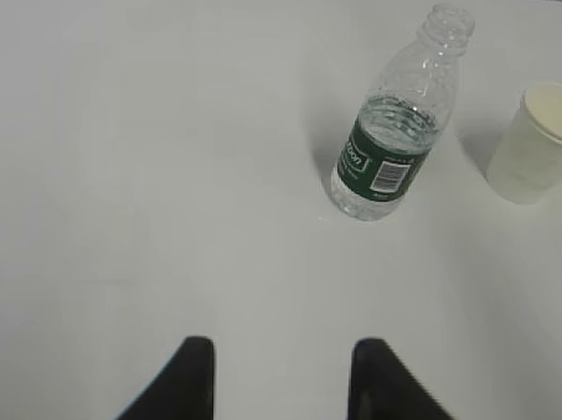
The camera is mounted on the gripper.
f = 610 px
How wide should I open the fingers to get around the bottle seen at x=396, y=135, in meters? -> 0.057
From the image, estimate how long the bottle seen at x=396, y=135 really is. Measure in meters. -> 0.167
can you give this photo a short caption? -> clear bottle and pale cup before a gripper
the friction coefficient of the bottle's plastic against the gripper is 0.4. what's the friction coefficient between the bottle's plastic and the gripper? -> the friction coefficient is 0.4.
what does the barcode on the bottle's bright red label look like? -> the label with the barcode is actually dark green, not red.
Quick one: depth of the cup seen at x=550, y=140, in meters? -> 0.458
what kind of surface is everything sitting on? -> a plain white surface
